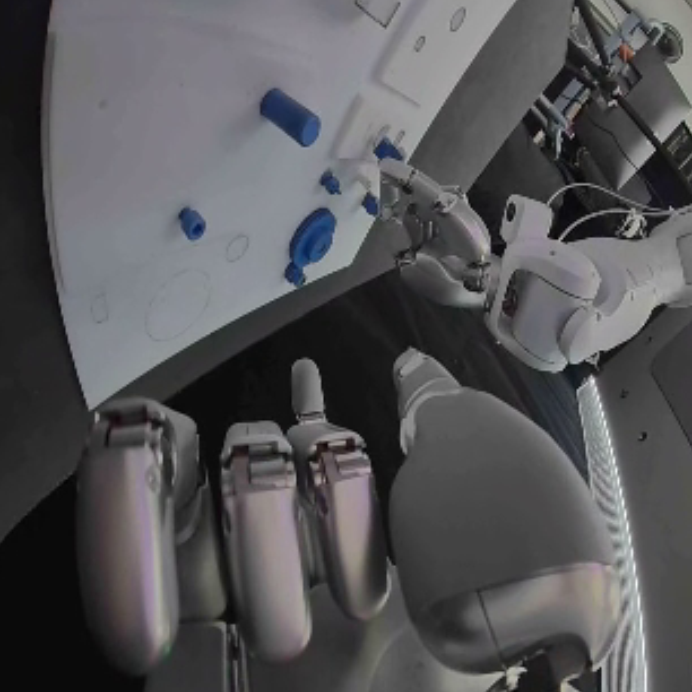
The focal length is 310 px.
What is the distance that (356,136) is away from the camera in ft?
0.849

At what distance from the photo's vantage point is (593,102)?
1.029 meters

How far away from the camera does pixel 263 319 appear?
390mm

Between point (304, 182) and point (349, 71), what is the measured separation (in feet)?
0.280

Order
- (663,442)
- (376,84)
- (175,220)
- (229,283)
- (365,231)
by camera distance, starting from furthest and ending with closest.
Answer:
1. (663,442)
2. (365,231)
3. (229,283)
4. (376,84)
5. (175,220)

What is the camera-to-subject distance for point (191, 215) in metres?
0.164

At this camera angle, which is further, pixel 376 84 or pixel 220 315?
pixel 220 315

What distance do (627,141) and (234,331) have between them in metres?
1.730

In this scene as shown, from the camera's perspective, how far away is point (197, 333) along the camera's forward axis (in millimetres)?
278

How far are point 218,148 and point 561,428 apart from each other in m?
2.379

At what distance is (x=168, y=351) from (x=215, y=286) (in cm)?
6.4

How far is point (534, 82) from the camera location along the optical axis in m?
0.486

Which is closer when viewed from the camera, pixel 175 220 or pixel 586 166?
pixel 175 220

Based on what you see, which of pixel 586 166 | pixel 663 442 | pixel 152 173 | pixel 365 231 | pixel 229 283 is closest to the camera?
pixel 152 173

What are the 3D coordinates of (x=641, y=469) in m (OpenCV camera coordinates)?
(1.903, 0.596, 1.291)

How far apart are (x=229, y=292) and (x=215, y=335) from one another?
57 mm

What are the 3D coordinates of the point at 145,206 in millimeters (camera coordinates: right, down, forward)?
(-109, -62, 143)

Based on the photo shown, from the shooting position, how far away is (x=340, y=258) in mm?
440

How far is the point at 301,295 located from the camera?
17.07 inches

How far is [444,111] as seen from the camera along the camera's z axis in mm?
358

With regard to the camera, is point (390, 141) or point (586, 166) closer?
point (390, 141)

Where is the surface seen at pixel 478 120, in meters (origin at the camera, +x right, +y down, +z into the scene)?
(0.219, -0.327, 0.456)

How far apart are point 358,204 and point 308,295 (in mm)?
135
